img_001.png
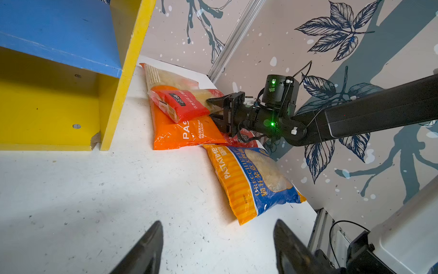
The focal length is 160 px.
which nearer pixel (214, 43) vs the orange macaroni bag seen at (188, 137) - the orange macaroni bag seen at (188, 137)
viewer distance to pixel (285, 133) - 0.320 meters
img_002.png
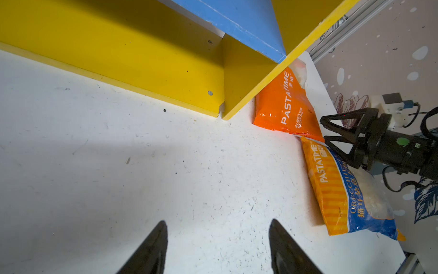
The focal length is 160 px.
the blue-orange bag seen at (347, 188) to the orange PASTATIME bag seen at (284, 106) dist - 0.195 meters
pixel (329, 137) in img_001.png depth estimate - 0.288 meters
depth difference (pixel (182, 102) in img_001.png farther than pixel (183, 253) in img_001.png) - 0.112 meters
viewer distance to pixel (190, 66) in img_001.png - 0.743 meters
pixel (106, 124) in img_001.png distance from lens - 0.230 meters
